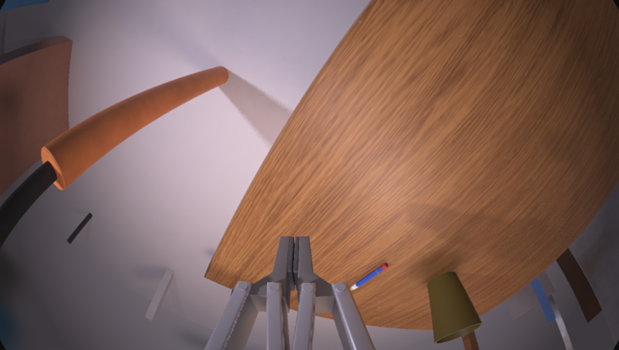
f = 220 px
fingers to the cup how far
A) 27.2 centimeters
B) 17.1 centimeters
A
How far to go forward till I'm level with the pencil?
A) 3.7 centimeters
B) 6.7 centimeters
B
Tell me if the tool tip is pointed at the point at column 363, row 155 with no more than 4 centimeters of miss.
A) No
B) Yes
A
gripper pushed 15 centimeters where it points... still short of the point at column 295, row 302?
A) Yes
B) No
B
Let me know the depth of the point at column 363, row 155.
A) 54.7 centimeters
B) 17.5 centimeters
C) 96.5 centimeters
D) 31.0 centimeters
B
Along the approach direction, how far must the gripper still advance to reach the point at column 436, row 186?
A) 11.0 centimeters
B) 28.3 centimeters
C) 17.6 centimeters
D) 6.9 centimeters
D
